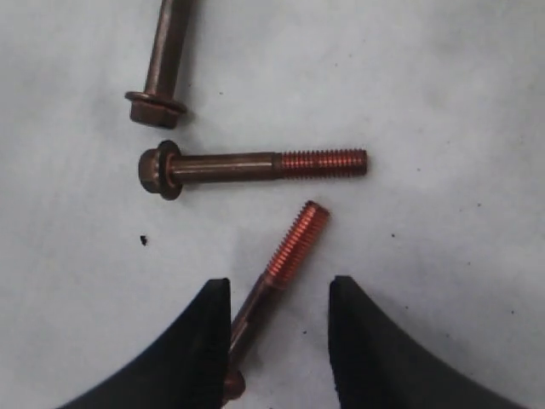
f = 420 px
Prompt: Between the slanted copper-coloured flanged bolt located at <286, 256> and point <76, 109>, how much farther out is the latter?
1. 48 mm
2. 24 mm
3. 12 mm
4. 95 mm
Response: 2.

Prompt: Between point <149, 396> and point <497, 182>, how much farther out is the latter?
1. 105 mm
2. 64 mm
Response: 2.

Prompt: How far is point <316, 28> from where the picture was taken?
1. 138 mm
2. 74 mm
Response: 1.

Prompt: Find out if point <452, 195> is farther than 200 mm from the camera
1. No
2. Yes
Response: 1.

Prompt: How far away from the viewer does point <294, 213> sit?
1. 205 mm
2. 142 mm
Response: 2.

